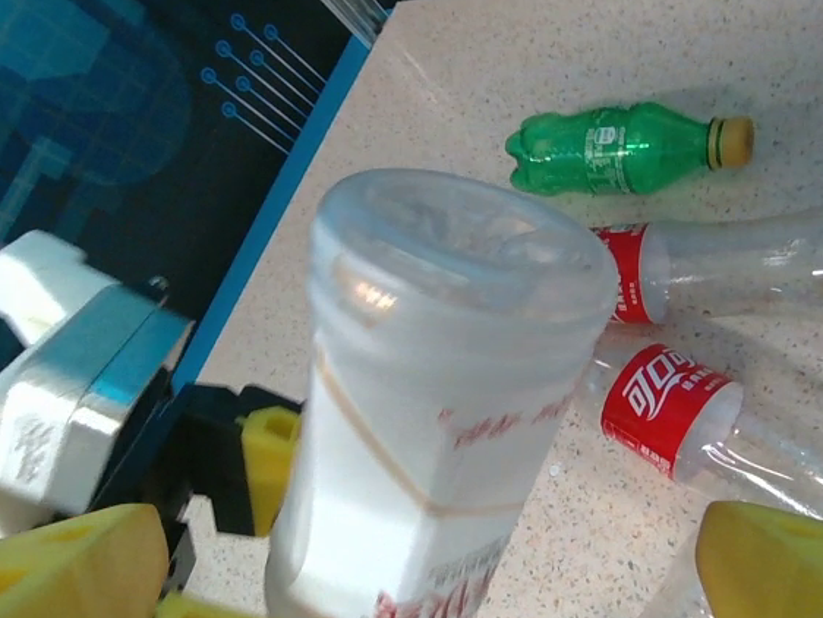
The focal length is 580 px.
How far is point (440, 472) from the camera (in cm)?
12.8
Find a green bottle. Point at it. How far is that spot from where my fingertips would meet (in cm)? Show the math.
Where the fingertips would meet: at (429, 533), depth ≈ 9.3 cm
Green bottle: at (617, 151), depth ≈ 36.9 cm
Ahead = object depth − fingertip depth = 36.9 − 9.3 = 27.6 cm
Right of the fingertips ≈ 12.5 cm
Down from the fingertips ≈ -14.4 cm
Distance = √(ahead² + right² + down²) = √(27.6² + 12.5² + (-14.4)²) = 33.5 cm
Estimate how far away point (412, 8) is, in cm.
69.2
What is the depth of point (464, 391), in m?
0.117
